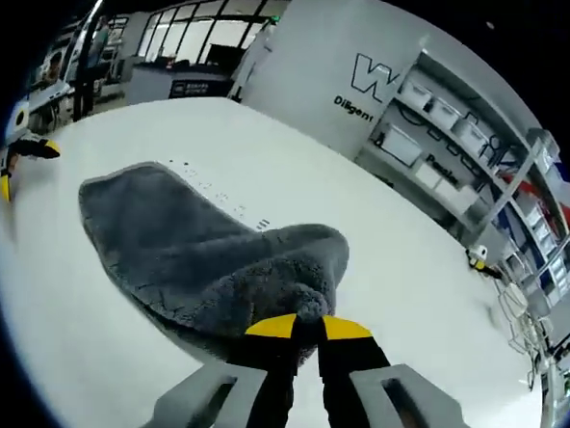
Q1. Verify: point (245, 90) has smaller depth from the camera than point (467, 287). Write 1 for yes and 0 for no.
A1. 0

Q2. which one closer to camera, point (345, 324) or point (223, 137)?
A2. Point (345, 324)

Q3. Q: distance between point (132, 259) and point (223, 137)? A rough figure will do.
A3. Around 17 in

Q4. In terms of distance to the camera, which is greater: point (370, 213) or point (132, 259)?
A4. Point (370, 213)

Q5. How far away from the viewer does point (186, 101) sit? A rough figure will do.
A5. Around 27 in

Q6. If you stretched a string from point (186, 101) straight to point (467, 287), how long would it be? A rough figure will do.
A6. Around 48 in

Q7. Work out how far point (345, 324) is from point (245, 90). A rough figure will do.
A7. Around 112 in

